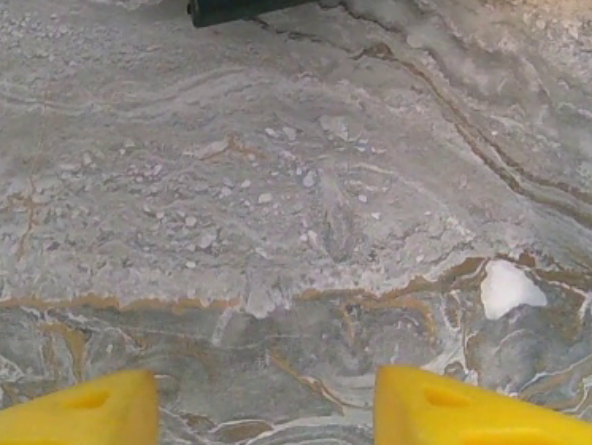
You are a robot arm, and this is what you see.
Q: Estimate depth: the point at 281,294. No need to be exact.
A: 8 in
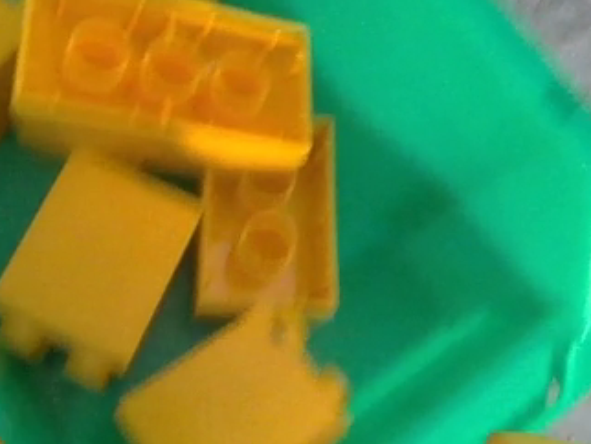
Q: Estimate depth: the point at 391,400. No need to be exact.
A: 6 in
